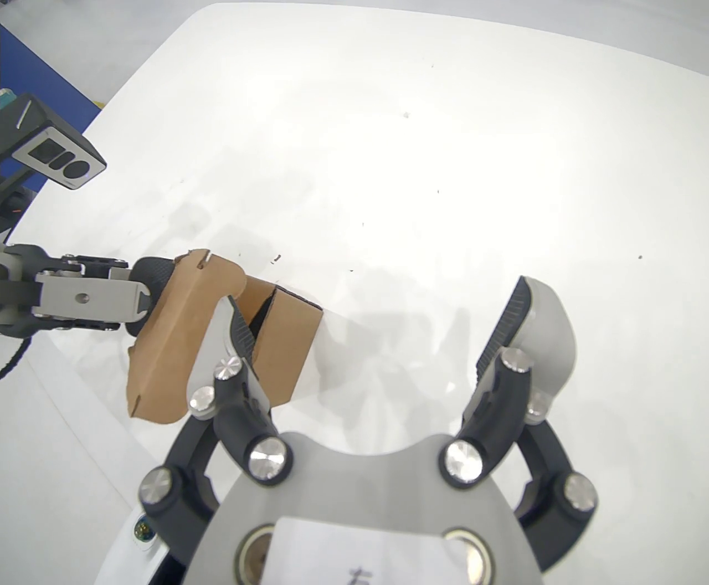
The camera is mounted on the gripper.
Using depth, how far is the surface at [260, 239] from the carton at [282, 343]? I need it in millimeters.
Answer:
Estimated: 127 millimeters.
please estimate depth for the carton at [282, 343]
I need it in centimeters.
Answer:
It's about 18.9 centimeters away.
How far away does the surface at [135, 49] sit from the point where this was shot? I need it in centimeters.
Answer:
190.7 centimeters.
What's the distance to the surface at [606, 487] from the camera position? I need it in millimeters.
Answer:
The surface at [606, 487] sits about 161 millimeters away.
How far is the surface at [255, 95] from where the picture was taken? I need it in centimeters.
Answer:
Estimated at 34.0 centimeters.
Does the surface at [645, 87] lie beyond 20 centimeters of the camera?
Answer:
Yes
